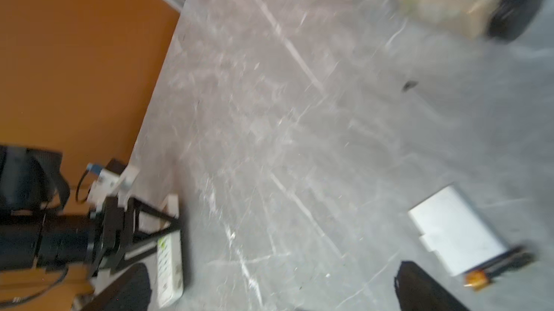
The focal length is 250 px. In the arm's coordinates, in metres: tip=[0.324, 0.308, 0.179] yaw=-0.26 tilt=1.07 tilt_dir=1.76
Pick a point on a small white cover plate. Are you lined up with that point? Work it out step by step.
Small white cover plate: at (456, 226)
Going straight down, the gripper lands at: (391, 265)
Gap right in the image ≈ 0.053 m
Gap up in the image ≈ 0.024 m
Image right, in the arm's axes = (cos(yaw), sin(yaw)) = (cos(-0.26), sin(-0.26)) = (0.966, -0.257)
Image up, in the arm's axes = (-sin(yaw), cos(yaw)) = (0.257, 0.966)
Move = gap right × image right + gap up × image up = 0.053 × (0.966, -0.257) + 0.024 × (0.257, 0.966) = (0.057, 0.010) m
Target = tip + move = (0.324, 0.308) + (0.057, 0.010) = (0.381, 0.318) m
Distance to move = √(0.057² + 0.010²) = 0.058 m
Lined up (within 0.02 m)? 0.058 ≥ 0.02, so no
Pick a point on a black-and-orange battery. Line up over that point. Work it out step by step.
Black-and-orange battery: at (497, 267)
Going straight down, the gripper lands at: (391, 265)
Gap right in the image ≈ 0.070 m
Gap up in the image ≈ -0.001 m
Image right, in the arm's axes = (cos(yaw), sin(yaw)) = (cos(-0.26), sin(-0.26)) = (0.966, -0.257)
Image up, in the arm's axes = (-sin(yaw), cos(yaw)) = (0.257, 0.966)
Move = gap right × image right + gap up × image up = 0.070 × (0.966, -0.257) + (-0.001) × (0.257, 0.966) = (0.067, -0.019) m
Target = tip + move = (0.324, 0.308) + (0.067, -0.019) = (0.391, 0.289) m
Distance to move = √(0.067² + (-0.019)²) = 0.070 m
Lined up before moving (within 0.02 m)? 0.070 ≥ 0.02, so no
